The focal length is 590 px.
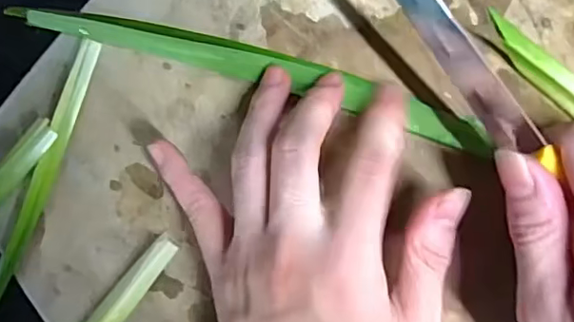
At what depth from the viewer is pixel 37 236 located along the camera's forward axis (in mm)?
293

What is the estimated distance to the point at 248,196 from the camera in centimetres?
23.9

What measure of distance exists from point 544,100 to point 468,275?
8.4 centimetres

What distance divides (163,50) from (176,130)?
3.9 centimetres

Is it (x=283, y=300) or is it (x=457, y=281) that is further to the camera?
(x=457, y=281)

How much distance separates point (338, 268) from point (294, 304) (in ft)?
0.073

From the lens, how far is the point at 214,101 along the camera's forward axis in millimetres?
278

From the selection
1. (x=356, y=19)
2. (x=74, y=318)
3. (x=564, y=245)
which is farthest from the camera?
(x=74, y=318)

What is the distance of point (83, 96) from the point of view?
28.2cm

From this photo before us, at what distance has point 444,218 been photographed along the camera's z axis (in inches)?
9.34

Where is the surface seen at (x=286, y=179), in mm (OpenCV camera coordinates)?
(-1, 7, 227)

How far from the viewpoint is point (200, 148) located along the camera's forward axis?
10.97 inches

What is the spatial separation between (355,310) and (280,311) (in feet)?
0.093

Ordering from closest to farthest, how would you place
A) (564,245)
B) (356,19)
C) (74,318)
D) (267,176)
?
(564,245) → (267,176) → (356,19) → (74,318)

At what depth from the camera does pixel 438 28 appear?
0.217m

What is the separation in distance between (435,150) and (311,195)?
7.1cm

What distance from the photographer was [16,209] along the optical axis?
11.38 inches

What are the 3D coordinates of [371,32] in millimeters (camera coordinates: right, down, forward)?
(38, -59, 265)

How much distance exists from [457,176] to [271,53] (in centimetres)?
10.0

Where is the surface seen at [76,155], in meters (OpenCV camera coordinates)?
(-0.104, -0.003, 0.286)

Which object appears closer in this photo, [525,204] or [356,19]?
[525,204]

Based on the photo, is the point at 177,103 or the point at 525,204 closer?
the point at 525,204

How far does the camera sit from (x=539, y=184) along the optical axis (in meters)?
0.216
